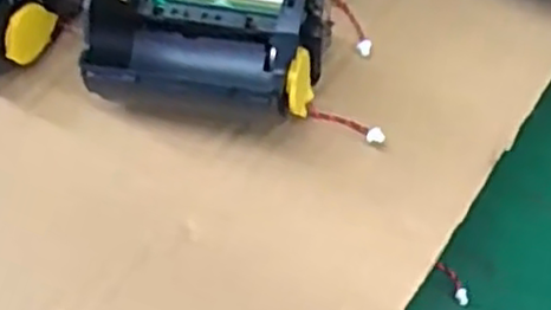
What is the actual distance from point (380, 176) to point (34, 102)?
0.385 feet

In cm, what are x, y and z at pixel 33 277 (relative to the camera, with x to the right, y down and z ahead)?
(-7.2, 3.7, 24.4)

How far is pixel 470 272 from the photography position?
12.11 inches

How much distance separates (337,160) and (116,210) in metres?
0.07

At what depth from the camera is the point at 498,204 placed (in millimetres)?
323

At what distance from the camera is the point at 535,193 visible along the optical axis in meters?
0.33

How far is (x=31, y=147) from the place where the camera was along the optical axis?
26.6cm

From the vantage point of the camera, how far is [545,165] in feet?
1.09

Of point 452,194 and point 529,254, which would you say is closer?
point 452,194

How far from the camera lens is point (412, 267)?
0.25m

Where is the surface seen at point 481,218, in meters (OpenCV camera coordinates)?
(0.080, 0.025, 0.319)

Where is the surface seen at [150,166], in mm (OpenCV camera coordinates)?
(-40, 4, 266)

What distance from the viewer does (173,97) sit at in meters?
0.28

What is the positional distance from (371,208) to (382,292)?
1.13 inches

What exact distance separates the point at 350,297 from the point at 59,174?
0.10 metres

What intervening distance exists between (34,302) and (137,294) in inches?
1.19

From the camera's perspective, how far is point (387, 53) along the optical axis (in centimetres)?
29.1

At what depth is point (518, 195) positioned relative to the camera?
325mm

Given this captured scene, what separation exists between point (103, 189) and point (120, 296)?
0.121 ft

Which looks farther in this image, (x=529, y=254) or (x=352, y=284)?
(x=529, y=254)
